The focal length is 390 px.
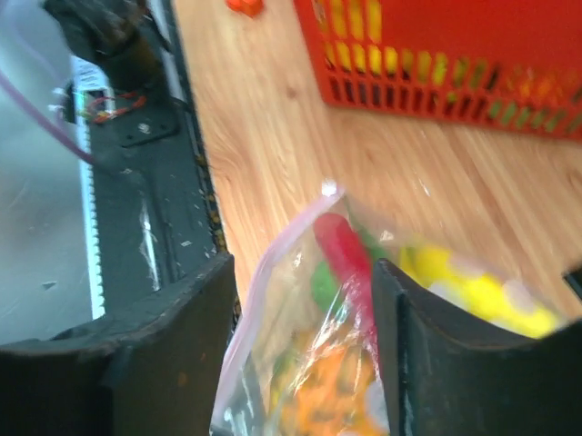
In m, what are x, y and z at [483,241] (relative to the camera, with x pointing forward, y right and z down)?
(0.364, 0.186, 0.022)

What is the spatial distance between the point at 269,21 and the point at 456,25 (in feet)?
1.000

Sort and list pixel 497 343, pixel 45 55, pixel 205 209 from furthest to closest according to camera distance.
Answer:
pixel 45 55
pixel 205 209
pixel 497 343

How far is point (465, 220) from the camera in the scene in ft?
1.229

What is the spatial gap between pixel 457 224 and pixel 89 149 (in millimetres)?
421

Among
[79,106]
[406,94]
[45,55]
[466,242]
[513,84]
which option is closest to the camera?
[513,84]

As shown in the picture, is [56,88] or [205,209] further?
[56,88]

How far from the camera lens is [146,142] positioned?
0.464m

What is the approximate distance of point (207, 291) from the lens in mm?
115

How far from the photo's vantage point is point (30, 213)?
0.446 m

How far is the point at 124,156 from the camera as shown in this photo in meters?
0.460

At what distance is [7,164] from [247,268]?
32.6 centimetres

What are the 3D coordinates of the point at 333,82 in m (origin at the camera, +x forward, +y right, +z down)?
(0.404, 0.045, -0.142)

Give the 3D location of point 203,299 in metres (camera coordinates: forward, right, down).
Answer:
(0.111, -0.024, 0.023)

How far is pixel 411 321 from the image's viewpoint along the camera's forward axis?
0.275 ft

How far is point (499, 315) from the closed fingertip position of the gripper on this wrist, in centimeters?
17.4

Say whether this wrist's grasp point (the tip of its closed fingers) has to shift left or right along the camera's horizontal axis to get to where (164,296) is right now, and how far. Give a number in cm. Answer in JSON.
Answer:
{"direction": "left", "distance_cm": 3.8}

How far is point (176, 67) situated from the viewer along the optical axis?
0.515 meters

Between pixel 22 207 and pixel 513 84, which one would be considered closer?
pixel 513 84

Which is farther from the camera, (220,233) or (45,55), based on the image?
(45,55)

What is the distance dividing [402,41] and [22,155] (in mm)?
450

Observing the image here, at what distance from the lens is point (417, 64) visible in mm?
340

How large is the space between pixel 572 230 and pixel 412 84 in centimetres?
20.9

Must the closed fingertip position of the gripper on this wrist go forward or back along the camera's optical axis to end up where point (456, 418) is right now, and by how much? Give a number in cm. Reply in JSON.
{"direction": "back", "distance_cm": 8.9}

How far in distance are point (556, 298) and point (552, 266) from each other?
0.030 metres

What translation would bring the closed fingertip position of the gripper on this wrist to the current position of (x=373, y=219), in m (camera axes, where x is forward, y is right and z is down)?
(0.239, 0.079, -0.016)

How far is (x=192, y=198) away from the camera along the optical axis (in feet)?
1.405
